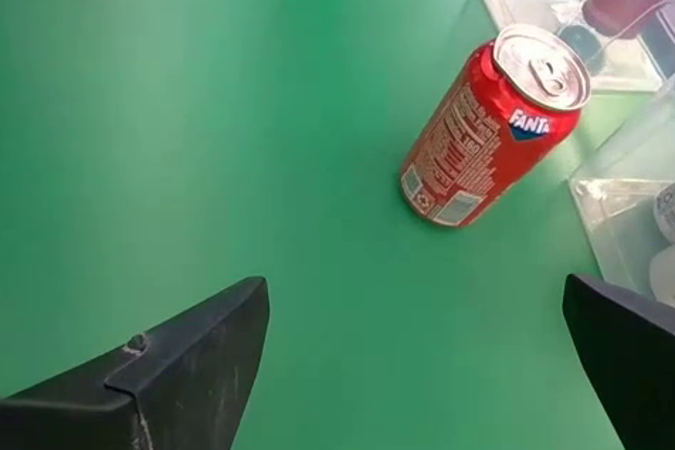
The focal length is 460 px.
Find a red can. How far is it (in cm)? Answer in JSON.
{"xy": [505, 117], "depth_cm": 22.0}
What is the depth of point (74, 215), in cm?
23.9
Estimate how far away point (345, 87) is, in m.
0.34
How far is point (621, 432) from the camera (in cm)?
8.8
